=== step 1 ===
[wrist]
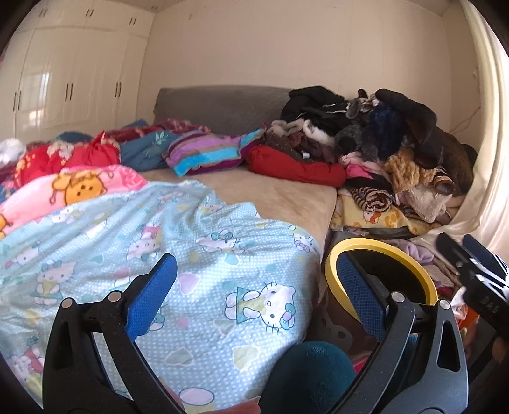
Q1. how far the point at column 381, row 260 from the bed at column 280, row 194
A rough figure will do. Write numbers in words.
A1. four hundred forty-three millimetres

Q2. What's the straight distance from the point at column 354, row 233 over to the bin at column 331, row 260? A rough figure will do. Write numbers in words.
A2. six hundred seventy-two millimetres

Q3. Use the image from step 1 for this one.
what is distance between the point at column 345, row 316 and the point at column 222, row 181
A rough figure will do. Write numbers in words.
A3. six hundred sixty-five millimetres

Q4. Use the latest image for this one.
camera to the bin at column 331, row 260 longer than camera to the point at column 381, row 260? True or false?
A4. false

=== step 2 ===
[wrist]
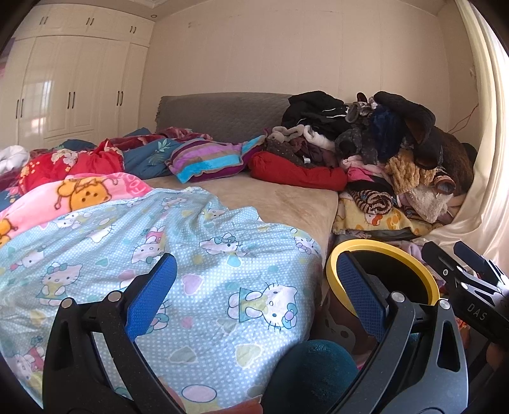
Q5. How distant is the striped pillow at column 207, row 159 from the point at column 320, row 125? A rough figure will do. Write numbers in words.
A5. six hundred sixty-three millimetres

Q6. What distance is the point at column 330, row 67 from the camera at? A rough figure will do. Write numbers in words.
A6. one thousand four hundred two millimetres

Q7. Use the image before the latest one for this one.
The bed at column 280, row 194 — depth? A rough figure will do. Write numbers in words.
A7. seven hundred forty-three millimetres

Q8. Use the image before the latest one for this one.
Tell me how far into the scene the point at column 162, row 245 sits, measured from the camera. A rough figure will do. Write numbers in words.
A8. three hundred fifty-two millimetres

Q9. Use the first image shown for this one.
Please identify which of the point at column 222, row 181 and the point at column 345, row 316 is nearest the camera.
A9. the point at column 345, row 316

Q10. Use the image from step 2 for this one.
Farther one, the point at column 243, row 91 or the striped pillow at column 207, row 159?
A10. the point at column 243, row 91

